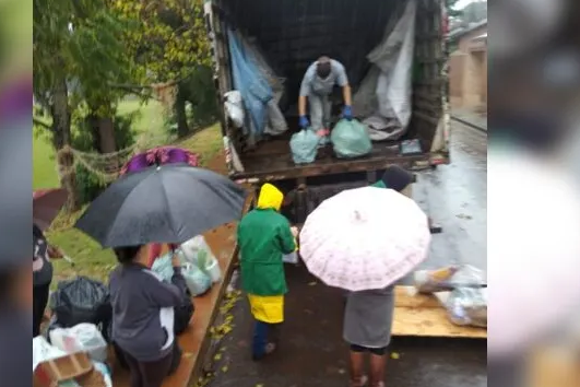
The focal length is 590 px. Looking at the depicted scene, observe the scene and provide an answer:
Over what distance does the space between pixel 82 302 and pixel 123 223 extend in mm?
978

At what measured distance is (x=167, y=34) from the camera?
10.7 meters

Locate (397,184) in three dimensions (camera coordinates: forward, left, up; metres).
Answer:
(4.77, -0.85, 0.07)

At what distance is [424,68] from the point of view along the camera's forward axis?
7.31m

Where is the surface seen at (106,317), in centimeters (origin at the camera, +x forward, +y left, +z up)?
(385, 123, -83)

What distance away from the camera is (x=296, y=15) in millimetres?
9602

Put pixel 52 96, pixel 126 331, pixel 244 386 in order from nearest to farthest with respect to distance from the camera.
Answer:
1. pixel 126 331
2. pixel 244 386
3. pixel 52 96

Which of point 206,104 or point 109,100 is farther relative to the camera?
point 206,104

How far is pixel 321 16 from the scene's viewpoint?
9669 mm

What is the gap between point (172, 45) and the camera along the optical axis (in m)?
11.0

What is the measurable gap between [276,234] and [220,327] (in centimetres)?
142

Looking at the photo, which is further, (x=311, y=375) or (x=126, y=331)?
(x=311, y=375)

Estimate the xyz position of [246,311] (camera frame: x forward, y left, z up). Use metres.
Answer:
(5.45, 0.41, -1.10)

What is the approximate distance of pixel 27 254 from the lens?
2.66 feet

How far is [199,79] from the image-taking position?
13.8 metres

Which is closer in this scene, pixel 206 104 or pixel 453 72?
pixel 453 72

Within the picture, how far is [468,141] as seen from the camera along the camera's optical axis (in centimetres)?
943

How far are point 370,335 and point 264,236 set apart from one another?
3.35ft

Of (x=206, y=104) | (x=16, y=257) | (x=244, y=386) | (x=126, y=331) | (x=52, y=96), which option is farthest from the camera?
(x=206, y=104)

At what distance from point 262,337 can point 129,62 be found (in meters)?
4.85

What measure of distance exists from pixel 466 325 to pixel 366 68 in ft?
18.9

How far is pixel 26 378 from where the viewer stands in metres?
0.89

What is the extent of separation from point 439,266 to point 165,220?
11.8 feet
